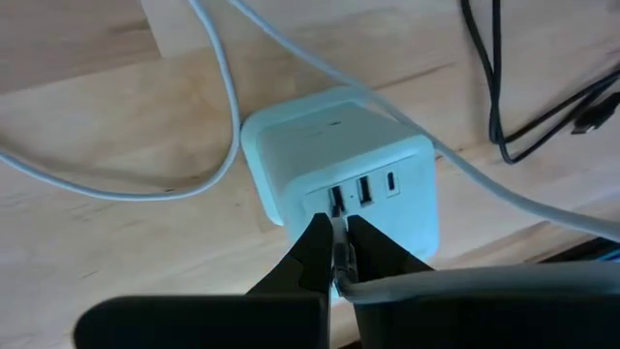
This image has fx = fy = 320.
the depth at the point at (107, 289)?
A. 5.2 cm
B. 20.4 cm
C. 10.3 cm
B
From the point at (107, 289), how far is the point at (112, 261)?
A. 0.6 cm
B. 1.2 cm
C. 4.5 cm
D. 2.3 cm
D
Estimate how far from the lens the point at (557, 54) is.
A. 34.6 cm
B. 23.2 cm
B
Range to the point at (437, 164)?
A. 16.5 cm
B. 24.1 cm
B
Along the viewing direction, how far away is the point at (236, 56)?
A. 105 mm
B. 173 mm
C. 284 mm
B
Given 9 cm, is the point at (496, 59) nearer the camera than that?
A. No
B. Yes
A
